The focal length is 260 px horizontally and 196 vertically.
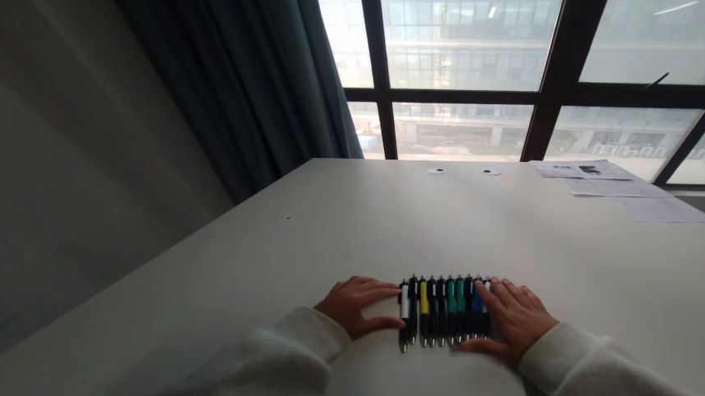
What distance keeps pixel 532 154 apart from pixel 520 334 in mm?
1382

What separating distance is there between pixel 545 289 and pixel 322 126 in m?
1.267

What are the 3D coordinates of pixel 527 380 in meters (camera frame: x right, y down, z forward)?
(0.186, 0.274, 0.219)

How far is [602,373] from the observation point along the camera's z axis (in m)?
0.160

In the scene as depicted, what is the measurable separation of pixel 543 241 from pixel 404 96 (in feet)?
3.820

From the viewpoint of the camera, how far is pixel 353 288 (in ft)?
1.197

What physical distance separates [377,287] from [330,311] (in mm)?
70

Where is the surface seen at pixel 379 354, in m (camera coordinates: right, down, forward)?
(0.030, 0.258, 0.306)

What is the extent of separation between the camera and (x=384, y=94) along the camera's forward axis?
133.7cm

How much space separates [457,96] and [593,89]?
670 mm

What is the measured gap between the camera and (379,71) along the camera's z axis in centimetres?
131.2

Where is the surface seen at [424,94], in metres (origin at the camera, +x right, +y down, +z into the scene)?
(0.345, -0.655, 1.255)

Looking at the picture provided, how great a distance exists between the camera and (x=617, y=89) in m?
1.009

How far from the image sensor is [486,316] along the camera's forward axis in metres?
0.307

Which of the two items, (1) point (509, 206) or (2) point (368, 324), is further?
(1) point (509, 206)

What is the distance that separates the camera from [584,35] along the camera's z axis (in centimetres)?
92.3

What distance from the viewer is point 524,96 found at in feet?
3.739

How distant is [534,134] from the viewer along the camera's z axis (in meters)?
1.192

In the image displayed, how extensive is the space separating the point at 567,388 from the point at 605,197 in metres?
0.700
